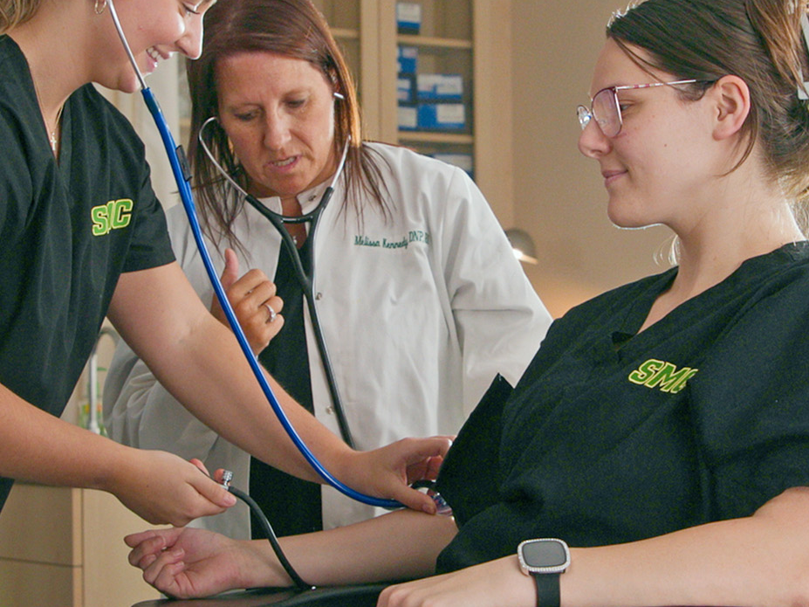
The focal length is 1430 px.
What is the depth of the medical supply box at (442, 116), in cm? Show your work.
Opposite edges: (417, 116), (466, 116)
True span ≈ 16.1 cm
Span in the image = 466 - 417 = 49 px
Depth = focal length × true span / span in the image = 1430 × 16.1 / 49 = 469.9 cm
